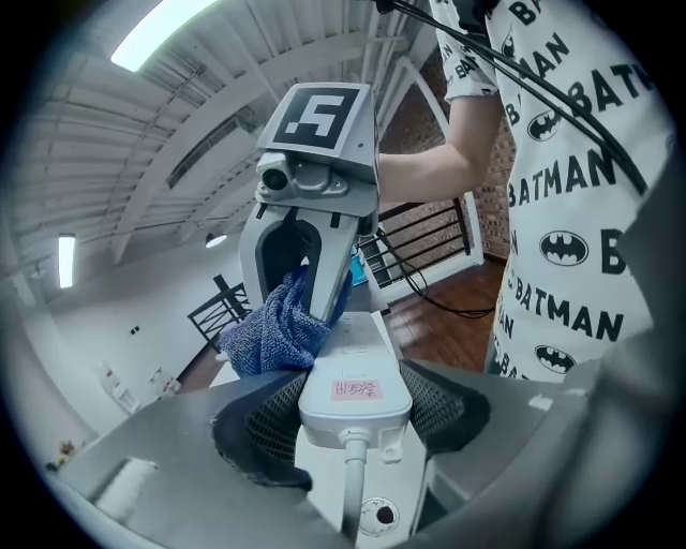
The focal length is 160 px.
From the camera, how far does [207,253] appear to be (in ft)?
12.040

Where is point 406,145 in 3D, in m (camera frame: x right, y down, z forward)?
(0.966, -2.104, 2.081)

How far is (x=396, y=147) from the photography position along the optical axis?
2.403 m

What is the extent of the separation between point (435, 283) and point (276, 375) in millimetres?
2007

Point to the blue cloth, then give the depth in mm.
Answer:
[281,327], 92 mm

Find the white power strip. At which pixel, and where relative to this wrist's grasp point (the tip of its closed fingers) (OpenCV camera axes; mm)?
[354, 376], offset (-4, 3, -27)

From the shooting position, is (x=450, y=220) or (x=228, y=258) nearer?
(x=450, y=220)

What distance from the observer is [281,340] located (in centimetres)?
8.5

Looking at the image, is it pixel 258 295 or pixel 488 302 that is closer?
pixel 258 295

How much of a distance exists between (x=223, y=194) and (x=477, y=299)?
460.3 centimetres

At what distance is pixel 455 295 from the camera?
4.704ft

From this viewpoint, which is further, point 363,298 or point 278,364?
point 363,298

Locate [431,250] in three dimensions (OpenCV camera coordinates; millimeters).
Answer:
(1027, -314, 1811)

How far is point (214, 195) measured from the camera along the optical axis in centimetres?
276.7

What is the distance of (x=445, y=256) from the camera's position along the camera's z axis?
1797 millimetres

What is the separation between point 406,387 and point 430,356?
4.038ft

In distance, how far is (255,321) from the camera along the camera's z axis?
0.091 metres

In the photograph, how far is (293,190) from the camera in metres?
0.108

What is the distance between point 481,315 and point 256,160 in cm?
423.3
